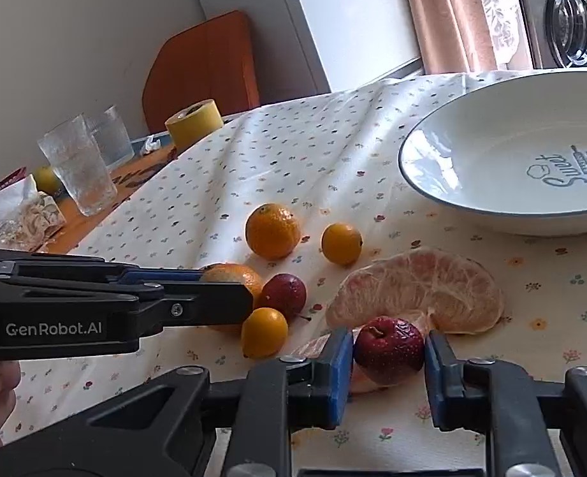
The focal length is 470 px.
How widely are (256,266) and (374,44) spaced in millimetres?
981

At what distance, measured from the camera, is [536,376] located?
6.83 inches

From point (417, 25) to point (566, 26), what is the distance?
820 millimetres

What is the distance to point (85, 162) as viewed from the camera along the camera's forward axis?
586mm

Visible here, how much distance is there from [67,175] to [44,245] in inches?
3.73

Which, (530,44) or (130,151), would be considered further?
(530,44)

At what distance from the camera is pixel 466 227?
0.903 ft

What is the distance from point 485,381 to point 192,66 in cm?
134.4

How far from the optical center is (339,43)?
108.8 centimetres

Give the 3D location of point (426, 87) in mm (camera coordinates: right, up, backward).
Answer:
(148, 173, -510)

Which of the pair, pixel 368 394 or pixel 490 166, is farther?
pixel 490 166

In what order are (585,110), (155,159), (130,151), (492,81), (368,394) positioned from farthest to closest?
(130,151) → (155,159) → (492,81) → (585,110) → (368,394)

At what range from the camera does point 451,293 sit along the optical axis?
0.709 ft

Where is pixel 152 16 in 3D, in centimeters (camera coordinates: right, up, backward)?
(-47.2, 67.7, -133.3)

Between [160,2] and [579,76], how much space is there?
135.7 cm

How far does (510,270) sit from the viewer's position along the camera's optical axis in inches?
9.04

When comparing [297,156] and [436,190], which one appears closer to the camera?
[436,190]

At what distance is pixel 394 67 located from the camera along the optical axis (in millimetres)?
1192

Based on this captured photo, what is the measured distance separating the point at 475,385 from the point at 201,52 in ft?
4.361

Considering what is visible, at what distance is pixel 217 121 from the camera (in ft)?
2.181

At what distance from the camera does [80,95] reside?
50.75 inches

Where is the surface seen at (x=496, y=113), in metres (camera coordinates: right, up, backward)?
(0.155, 0.098, -0.337)

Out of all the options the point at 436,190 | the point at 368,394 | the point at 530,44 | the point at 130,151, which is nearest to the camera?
the point at 368,394
